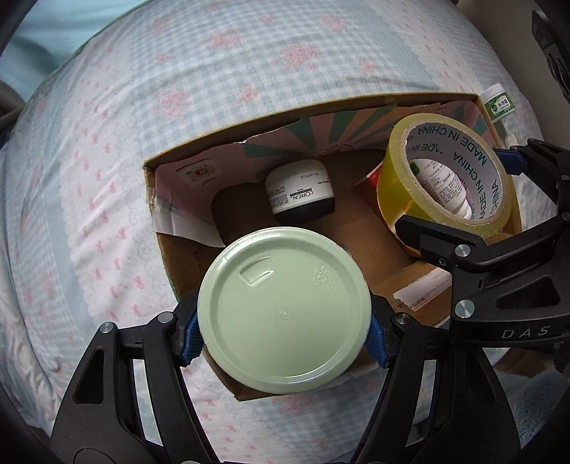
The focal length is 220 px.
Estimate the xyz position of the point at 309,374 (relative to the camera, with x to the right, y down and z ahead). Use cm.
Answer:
(0.9, 5.8, 6.7)

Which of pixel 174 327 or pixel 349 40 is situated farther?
pixel 349 40

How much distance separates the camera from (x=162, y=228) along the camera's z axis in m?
0.118

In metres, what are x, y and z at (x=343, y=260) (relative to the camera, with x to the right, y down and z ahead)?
(0.022, 0.015, 0.080)

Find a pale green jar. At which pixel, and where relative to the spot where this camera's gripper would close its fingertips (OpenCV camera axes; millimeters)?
(285, 310), offset (0, -1, -54)

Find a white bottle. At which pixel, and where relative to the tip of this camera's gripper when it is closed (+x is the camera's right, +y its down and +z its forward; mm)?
(445, 186), offset (163, -68, 49)

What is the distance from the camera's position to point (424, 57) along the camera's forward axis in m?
0.233

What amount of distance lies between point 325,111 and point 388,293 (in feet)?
0.529

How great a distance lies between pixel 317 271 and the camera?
0.265ft

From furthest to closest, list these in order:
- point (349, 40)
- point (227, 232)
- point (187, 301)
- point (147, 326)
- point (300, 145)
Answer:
point (349, 40) > point (227, 232) > point (300, 145) > point (187, 301) > point (147, 326)

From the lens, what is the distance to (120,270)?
203 millimetres

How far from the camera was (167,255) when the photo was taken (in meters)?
0.116

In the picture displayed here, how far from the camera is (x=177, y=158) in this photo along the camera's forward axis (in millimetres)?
125

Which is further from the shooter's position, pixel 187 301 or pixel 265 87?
pixel 265 87

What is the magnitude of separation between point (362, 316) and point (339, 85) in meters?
0.249

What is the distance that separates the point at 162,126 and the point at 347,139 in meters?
0.206

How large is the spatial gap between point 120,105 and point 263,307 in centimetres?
32.2

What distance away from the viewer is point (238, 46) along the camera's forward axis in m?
0.221

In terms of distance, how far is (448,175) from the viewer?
17.7cm
